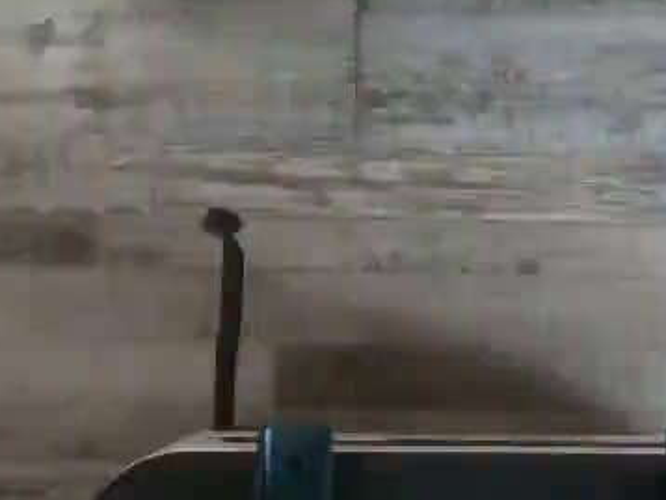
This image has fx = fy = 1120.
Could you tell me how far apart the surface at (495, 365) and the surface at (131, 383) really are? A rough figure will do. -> 32 cm
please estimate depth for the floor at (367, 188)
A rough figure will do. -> 99 cm
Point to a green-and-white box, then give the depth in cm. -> not found
